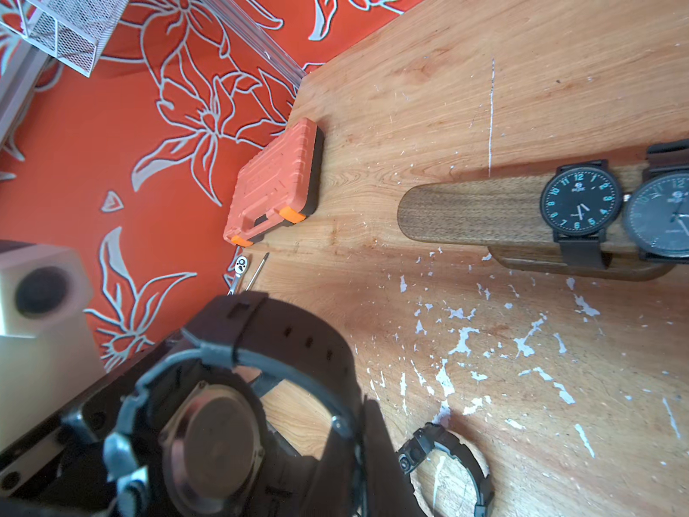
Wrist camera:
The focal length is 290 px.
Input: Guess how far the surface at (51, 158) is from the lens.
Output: About 20.8 inches.
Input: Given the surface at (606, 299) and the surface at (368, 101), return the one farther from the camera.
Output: The surface at (368, 101).
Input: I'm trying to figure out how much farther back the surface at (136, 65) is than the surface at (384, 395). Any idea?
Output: About 10.8 inches.
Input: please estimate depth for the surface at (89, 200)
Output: About 22.0 inches.
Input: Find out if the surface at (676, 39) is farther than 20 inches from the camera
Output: No.
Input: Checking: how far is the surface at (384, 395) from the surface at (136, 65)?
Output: About 29.0 inches.
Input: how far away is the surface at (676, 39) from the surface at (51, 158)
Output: About 33.3 inches.
